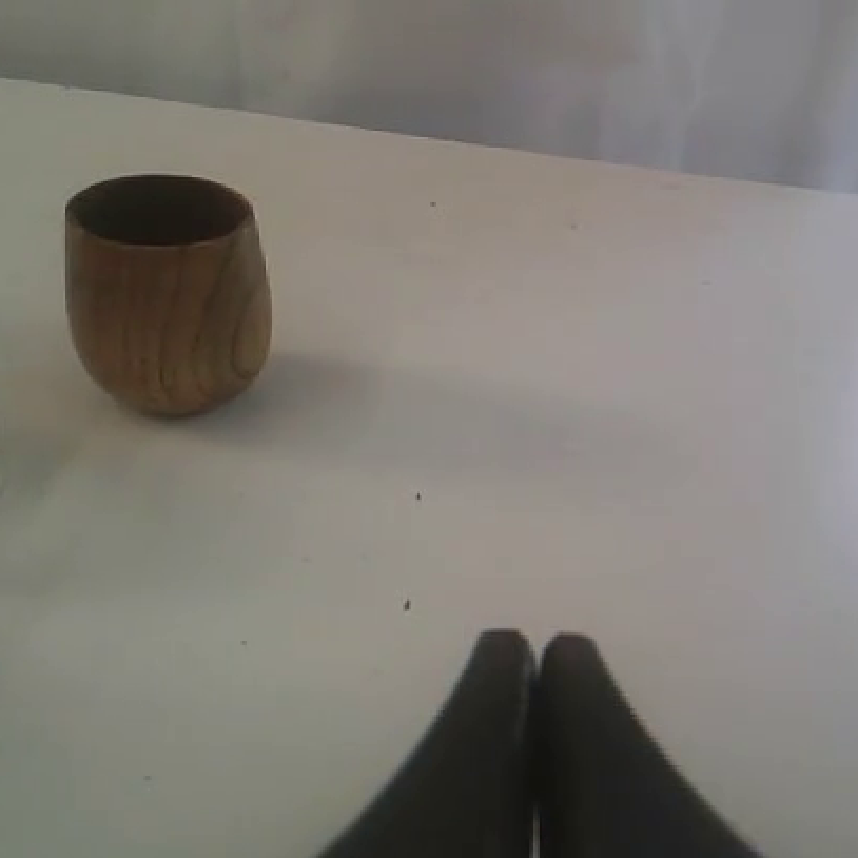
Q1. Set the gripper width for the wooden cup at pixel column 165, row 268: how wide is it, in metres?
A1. 0.073 m

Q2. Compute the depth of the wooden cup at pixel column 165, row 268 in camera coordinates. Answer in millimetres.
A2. 370 mm

